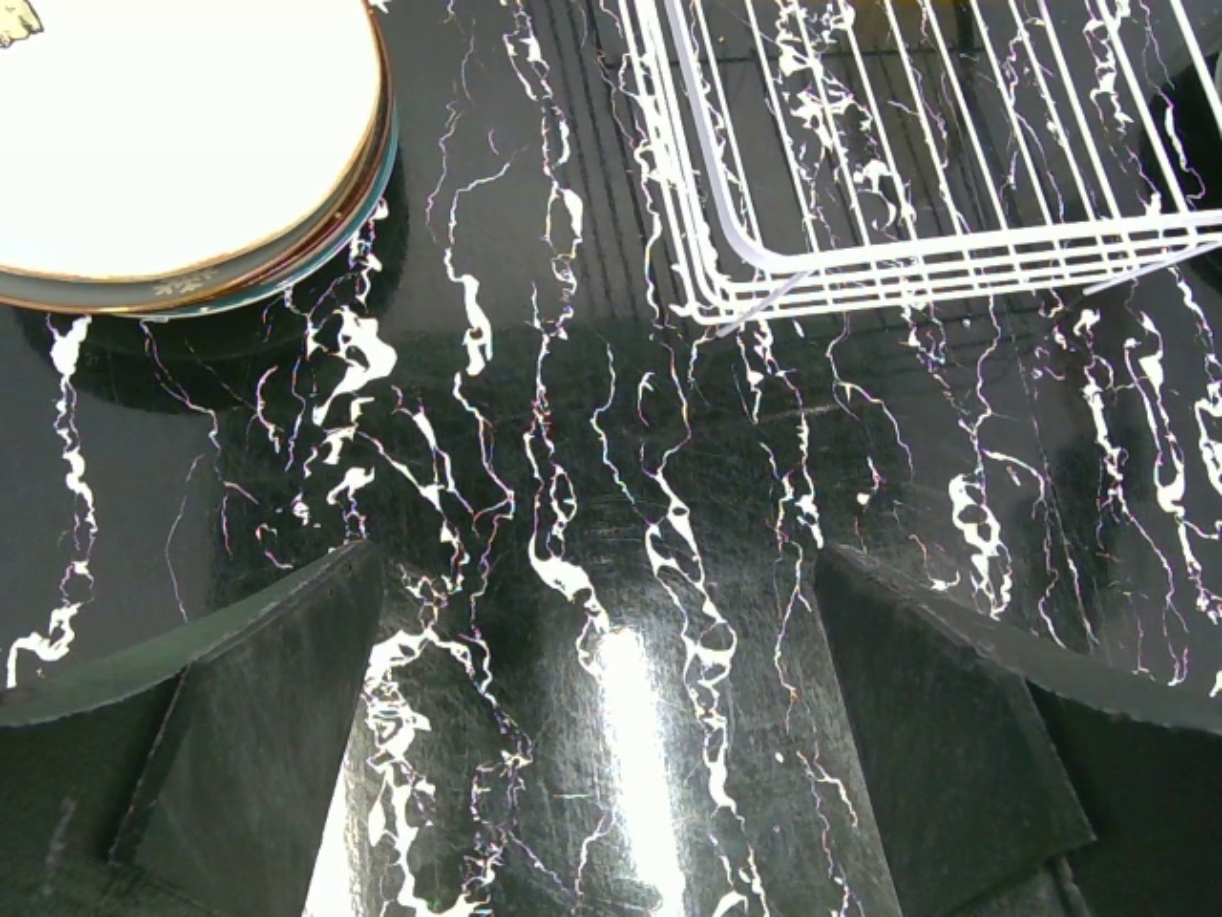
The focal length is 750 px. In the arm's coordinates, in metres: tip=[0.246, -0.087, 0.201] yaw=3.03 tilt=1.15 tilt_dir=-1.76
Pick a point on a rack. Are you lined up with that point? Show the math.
Rack: at (888, 151)
Going straight down, the gripper lands at: (527, 623)
Gap right in the image: about 0.199 m
Gap up in the image: about 0.275 m
Image right, in the arm's axes = (cos(yaw), sin(yaw)) = (cos(3.03), sin(3.03)) = (-0.994, 0.111)
Image up, in the arm's axes = (-sin(yaw), cos(yaw)) = (-0.111, -0.994)
Move = gap right * image right + gap up * image up = 0.199 * (-0.994, 0.111) + 0.275 * (-0.111, -0.994) = (-0.228, -0.251) m
Target = tip + move = (0.246, -0.087) + (-0.228, -0.251) = (0.018, -0.338) m
Distance to move = sqrt((-0.228)^2 + (-0.251)^2) = 0.339 m
Lined up (within 0.02 m)? 0.339 >= 0.02, so no
